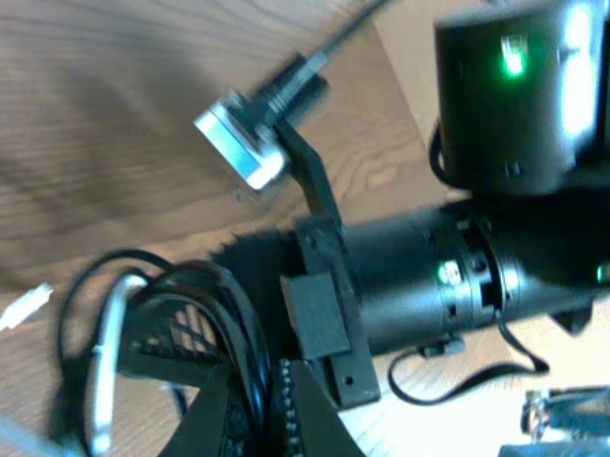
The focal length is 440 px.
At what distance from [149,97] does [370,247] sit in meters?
0.29

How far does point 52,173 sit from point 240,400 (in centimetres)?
27.1

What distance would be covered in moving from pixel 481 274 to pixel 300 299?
2.80 inches

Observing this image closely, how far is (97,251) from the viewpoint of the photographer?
298mm

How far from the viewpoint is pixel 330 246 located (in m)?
0.14

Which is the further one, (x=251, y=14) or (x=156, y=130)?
(x=251, y=14)

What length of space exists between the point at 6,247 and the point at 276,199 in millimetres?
266

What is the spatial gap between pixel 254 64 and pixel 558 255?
42.2 cm

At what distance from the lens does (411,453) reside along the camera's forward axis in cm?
52.1

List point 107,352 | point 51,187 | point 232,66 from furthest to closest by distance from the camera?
point 232,66
point 51,187
point 107,352

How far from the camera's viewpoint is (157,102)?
0.38 metres

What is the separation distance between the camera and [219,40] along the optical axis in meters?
0.47

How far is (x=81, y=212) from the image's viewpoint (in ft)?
0.97

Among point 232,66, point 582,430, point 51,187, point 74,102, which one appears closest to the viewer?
point 51,187

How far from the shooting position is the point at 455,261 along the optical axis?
167 millimetres

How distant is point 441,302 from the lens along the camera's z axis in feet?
0.54

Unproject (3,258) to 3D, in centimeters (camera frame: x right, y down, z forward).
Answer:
(-18.2, 1.8, 25.0)

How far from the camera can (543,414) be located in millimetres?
3171

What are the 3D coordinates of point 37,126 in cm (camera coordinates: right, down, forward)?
(-18.5, -7.1, 28.9)

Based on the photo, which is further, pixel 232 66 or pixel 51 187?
pixel 232 66

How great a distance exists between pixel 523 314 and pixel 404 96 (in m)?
0.74

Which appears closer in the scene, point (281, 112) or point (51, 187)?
point (281, 112)

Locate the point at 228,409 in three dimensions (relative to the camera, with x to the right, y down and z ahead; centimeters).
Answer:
(-1.3, 3.1, 7.3)
